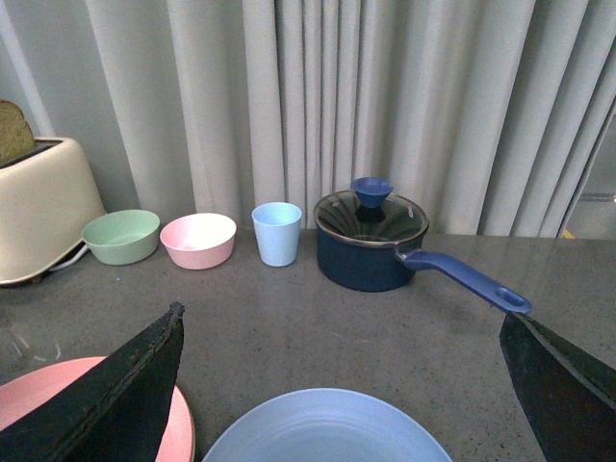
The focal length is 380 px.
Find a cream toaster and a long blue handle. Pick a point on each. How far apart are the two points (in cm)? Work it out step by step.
Cream toaster: at (39, 206), depth ≈ 55.2 cm
Long blue handle: at (466, 279), depth ≈ 43.8 cm
Offset across the image ≈ 57.9 cm
Depth offset = 55.2 - 43.8 = 11.4 cm
Total distance = √(offset across the image² + depth offset²) = √(57.9² + 11.4²) = 59.0 cm
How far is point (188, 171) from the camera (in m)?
0.69
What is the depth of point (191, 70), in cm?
55.8
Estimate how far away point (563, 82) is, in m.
0.56
